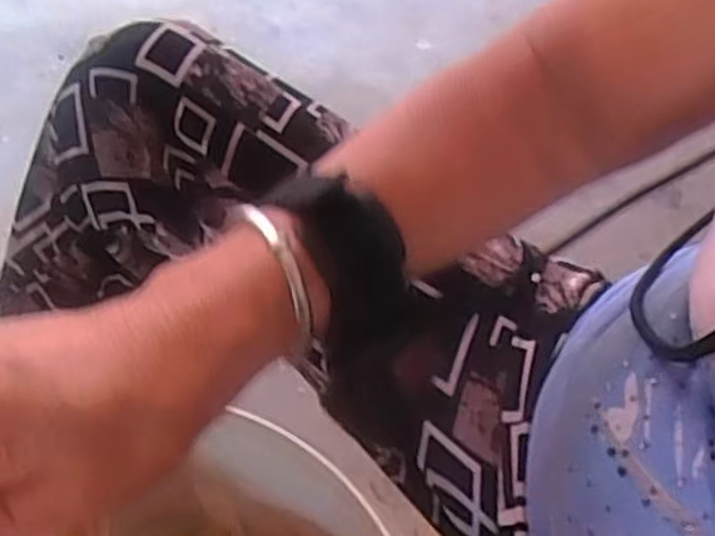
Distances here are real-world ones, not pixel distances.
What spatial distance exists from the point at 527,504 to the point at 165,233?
25.5 centimetres

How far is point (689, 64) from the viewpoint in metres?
0.27

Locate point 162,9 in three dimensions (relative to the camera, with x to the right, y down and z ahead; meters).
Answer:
(-0.292, -0.387, 1.085)

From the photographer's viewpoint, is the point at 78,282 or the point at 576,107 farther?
the point at 78,282

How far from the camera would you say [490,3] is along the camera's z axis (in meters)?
1.08

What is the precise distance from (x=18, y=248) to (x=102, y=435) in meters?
0.34

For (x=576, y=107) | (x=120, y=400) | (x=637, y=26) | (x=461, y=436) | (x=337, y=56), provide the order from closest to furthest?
(x=120, y=400)
(x=637, y=26)
(x=576, y=107)
(x=461, y=436)
(x=337, y=56)

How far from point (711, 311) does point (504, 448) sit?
6.56 inches

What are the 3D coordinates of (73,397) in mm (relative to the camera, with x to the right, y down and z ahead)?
(-86, 38, 236)

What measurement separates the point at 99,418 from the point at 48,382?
0.02 m

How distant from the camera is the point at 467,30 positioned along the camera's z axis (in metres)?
1.05

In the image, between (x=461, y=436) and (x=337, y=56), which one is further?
(x=337, y=56)

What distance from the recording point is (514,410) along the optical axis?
395 millimetres

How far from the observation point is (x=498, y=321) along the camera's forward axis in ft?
1.36

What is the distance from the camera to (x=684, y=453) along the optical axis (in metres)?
0.29

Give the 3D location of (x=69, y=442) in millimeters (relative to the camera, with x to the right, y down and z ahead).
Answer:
(-86, 51, 236)

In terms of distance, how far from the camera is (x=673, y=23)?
270mm

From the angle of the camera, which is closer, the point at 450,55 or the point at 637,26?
the point at 637,26

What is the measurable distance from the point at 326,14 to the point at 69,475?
0.93 metres

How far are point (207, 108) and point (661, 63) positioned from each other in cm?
25.3

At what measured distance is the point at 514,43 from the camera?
321 mm

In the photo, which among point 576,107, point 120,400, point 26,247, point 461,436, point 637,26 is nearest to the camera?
point 120,400

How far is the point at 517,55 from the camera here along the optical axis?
1.045 feet
